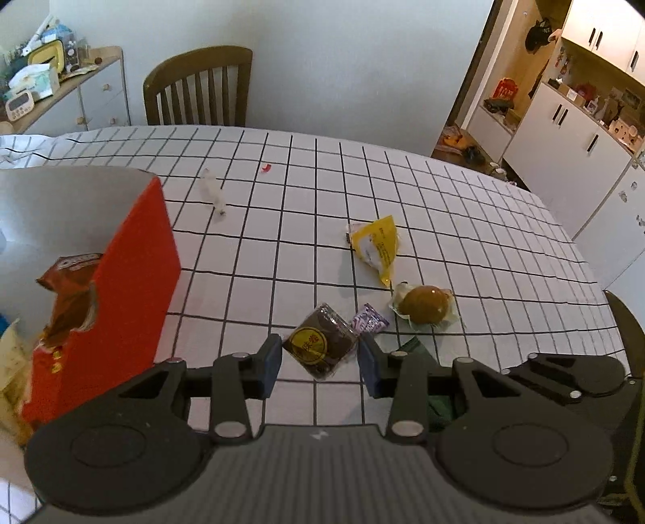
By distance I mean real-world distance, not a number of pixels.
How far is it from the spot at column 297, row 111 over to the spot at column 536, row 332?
Around 41.3 inches

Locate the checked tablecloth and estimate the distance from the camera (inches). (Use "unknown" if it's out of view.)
column 282, row 242, 12.1 inches

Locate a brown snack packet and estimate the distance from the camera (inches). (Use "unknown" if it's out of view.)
column 319, row 343, 5.7 inches

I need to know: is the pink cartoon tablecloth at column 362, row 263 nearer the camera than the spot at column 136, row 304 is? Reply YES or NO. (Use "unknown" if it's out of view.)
unknown

